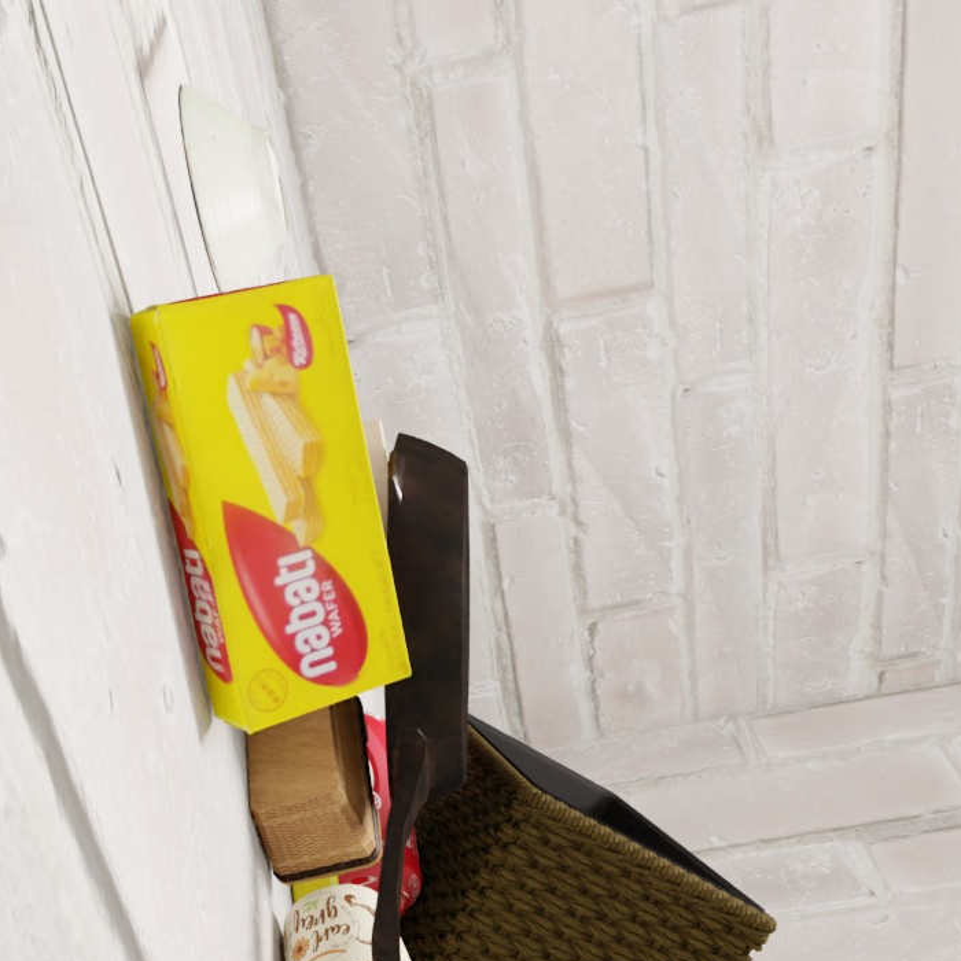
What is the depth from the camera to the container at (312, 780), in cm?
70.7
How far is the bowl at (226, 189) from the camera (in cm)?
98.9
